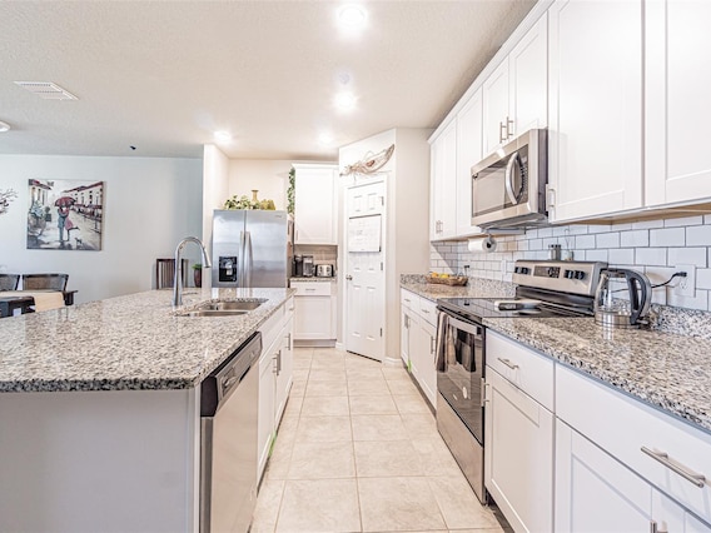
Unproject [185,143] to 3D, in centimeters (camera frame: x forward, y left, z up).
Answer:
(445, 215, 157)

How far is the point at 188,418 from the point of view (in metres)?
0.84

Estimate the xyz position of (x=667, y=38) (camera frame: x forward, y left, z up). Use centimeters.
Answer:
(102, -92, 68)

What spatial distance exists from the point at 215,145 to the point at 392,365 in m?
3.51

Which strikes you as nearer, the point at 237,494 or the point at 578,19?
the point at 237,494

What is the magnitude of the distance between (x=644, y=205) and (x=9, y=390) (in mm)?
1750

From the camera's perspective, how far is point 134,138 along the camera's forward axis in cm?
430

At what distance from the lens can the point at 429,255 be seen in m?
3.73

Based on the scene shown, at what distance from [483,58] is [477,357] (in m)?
2.14

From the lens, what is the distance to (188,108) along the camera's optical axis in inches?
134

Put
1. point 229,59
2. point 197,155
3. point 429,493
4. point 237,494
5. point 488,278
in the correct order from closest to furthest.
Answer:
point 237,494 < point 429,493 < point 229,59 < point 488,278 < point 197,155

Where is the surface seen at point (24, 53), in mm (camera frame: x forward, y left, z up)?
(2517, 2367, 1526)

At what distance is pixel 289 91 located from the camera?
9.91 feet

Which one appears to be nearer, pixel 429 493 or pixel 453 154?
pixel 429 493

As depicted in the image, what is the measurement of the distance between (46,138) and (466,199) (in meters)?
5.06

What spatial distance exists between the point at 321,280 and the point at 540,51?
11.0 ft

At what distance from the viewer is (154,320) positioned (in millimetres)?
1430

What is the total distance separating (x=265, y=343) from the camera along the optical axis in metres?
1.72

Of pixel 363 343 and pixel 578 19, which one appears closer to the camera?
pixel 578 19

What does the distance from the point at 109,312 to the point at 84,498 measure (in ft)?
3.34

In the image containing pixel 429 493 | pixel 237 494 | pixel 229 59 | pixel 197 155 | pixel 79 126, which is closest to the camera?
pixel 237 494

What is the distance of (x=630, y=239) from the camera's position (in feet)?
5.04

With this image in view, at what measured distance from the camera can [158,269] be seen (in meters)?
4.79
